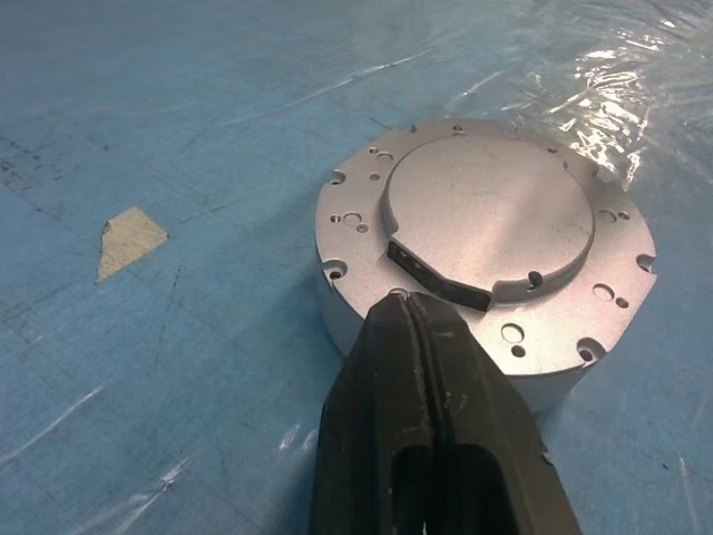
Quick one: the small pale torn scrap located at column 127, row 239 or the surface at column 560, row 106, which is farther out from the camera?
the surface at column 560, row 106
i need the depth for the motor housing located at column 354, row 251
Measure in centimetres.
about 11.7 cm
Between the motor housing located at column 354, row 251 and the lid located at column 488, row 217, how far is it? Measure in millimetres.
about 36 mm
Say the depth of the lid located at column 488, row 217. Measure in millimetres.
about 116 mm
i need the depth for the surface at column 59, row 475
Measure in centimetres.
about 10.1 cm
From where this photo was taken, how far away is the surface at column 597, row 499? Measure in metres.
about 0.113 m
